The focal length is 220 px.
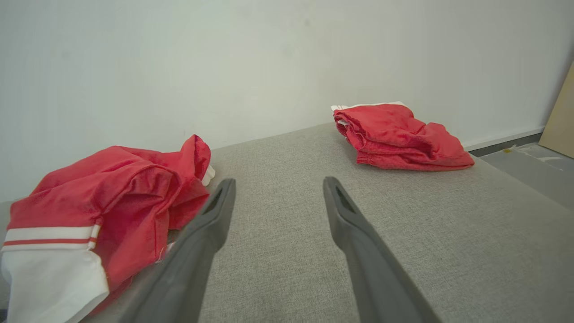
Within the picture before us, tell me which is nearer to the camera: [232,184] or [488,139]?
[232,184]

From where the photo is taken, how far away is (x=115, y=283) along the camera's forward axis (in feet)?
0.582

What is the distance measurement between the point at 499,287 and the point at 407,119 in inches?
10.23

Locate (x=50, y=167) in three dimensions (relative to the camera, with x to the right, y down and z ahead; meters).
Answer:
(-0.648, 0.019, 0.578)

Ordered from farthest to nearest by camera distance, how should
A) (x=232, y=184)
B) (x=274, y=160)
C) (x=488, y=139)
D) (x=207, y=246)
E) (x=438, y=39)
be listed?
(x=488, y=139), (x=438, y=39), (x=274, y=160), (x=232, y=184), (x=207, y=246)

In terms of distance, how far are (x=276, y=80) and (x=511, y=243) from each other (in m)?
0.533

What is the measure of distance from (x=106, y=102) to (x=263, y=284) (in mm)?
602

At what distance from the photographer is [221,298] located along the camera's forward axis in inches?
7.05

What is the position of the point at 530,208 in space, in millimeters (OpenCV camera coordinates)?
(254, 50, 213)

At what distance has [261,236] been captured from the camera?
22.4 cm

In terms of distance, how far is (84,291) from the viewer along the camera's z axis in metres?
0.165

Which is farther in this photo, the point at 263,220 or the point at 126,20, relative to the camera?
the point at 126,20

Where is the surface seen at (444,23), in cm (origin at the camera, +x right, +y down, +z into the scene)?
(43.0, -37.1, 57.1)

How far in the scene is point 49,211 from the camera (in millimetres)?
177

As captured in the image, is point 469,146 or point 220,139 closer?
point 220,139

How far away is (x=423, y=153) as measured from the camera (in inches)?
10.42

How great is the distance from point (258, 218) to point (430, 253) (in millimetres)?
168

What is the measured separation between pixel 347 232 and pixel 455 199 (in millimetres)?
224

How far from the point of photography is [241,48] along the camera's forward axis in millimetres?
529

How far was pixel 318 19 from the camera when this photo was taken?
52.7 cm

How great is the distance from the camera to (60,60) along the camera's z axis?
1.559 ft

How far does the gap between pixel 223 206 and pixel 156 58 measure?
22.21 inches

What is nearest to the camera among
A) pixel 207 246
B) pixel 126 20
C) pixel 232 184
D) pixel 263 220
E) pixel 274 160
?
pixel 207 246
